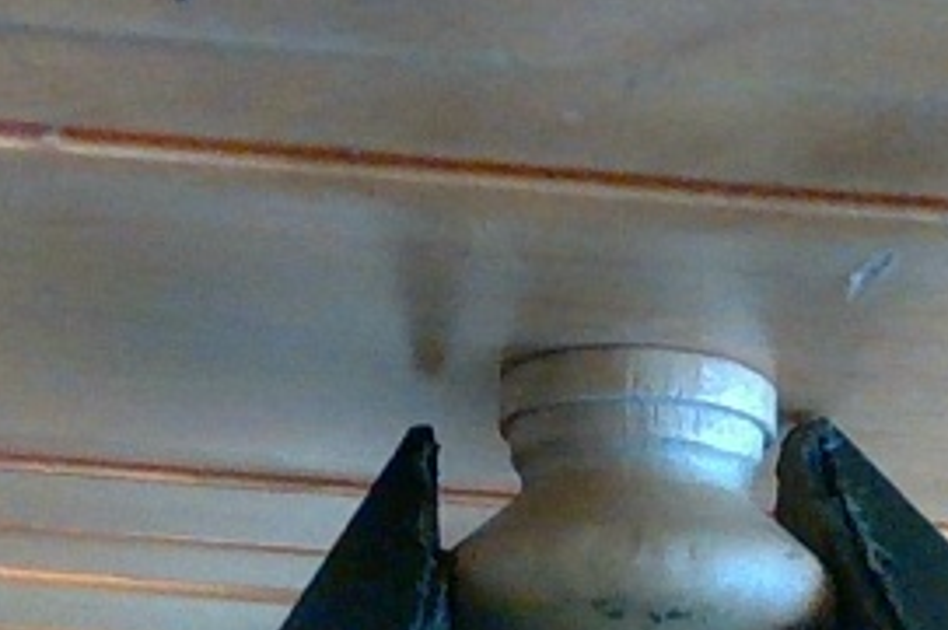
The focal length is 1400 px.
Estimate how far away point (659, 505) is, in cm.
7.9
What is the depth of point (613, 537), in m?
0.08
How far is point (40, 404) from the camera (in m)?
0.10
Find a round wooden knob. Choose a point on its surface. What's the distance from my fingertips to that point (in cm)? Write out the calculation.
Where the fingertips would meet: at (583, 466), depth ≈ 10.0 cm
Round wooden knob: at (634, 558), depth ≈ 7.7 cm
Forward = object depth - fingertip depth = 7.7 - 10.0 = -2.3 cm
Right of the fingertips ≈ 0.1 cm
Down from the fingertips ≈ 0.0 cm
Distance = √(forward² + right² + down²) = √((-2.3)² + 0.1² + 0.0²) = 2.3 cm
